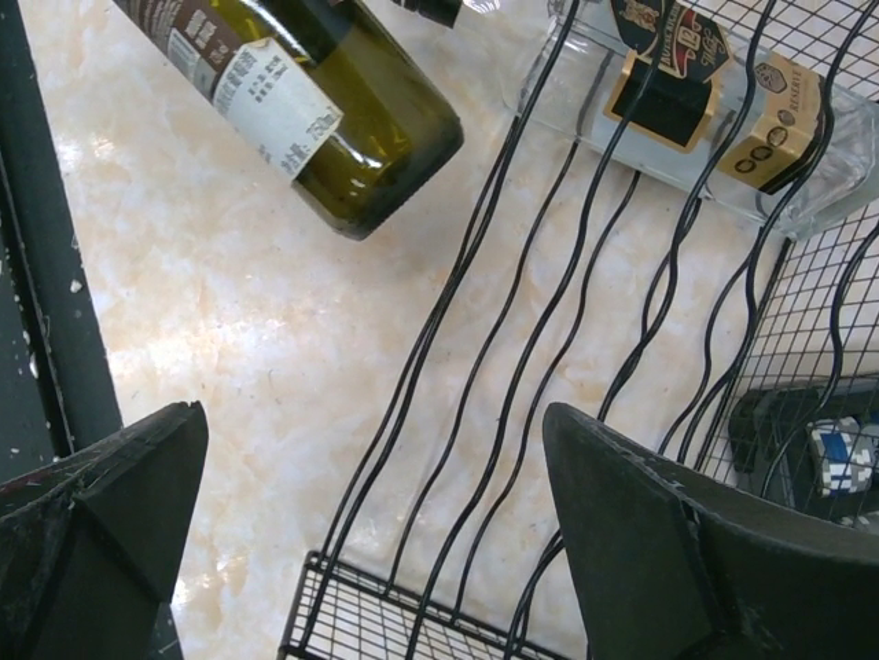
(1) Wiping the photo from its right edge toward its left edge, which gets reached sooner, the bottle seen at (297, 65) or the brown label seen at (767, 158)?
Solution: the brown label
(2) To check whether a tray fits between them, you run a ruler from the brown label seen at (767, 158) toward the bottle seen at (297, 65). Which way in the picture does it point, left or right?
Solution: left
